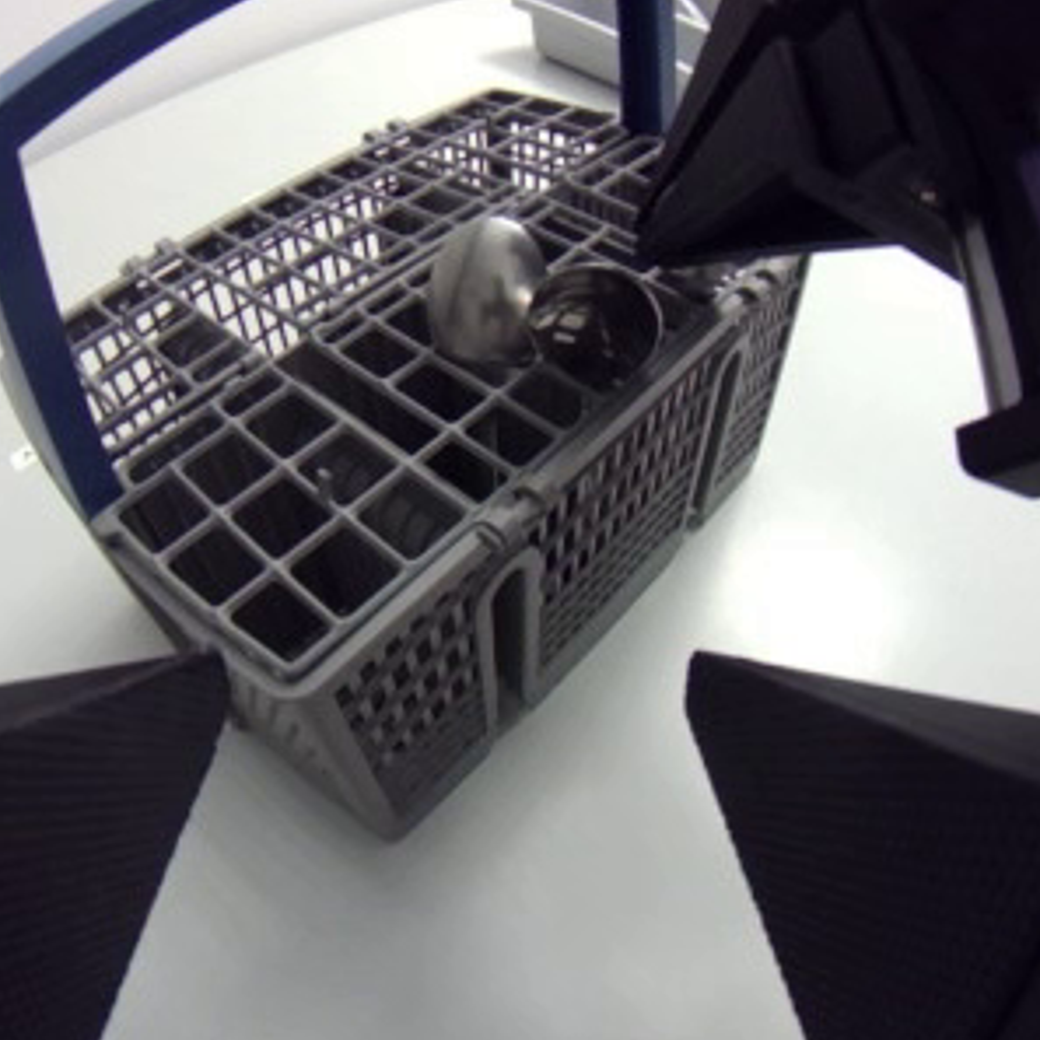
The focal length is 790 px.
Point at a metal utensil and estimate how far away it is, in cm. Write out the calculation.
Pixel: (484, 274)
Edges: (476, 364), (495, 218)
Size in the image = √((495 − 476)² + (364 − 218)²) = 147 px
True size ≈ 3.3 cm
Distance = focal length × true size / size in the image = 790 × 3.3 / 147 = 17.7 cm
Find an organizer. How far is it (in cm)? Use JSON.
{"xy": [386, 516], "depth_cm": 16.1}
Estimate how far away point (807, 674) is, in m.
0.089
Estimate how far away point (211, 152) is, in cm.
54.6
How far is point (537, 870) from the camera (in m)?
0.215
